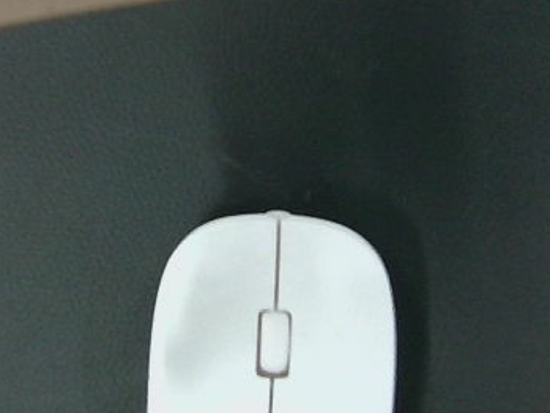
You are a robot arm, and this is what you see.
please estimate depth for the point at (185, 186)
The point at (185, 186) sits about 0.18 metres away.

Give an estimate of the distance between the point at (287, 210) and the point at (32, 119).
Best guess: 0.06 metres.

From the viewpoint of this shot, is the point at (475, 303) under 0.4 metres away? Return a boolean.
True

